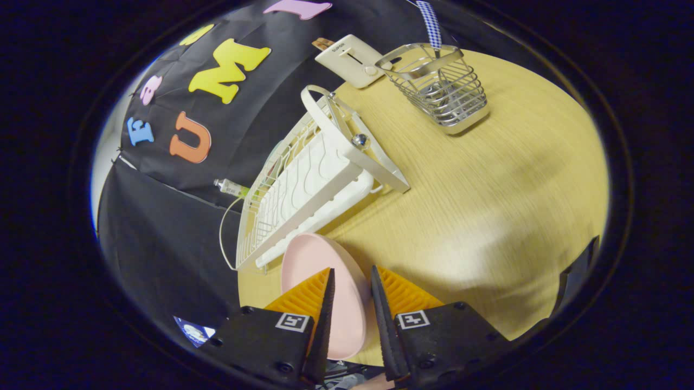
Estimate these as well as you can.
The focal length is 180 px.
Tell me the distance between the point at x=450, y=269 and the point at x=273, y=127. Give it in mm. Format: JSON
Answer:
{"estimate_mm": 833}
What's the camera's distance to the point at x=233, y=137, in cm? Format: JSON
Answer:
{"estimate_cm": 64.6}
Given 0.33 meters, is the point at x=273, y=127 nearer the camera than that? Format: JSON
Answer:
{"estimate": false}
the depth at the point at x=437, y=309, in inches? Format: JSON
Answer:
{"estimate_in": 2.4}
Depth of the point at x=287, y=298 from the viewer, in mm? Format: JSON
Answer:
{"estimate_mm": 88}
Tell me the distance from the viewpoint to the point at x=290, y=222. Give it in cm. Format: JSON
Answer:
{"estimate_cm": 18.6}
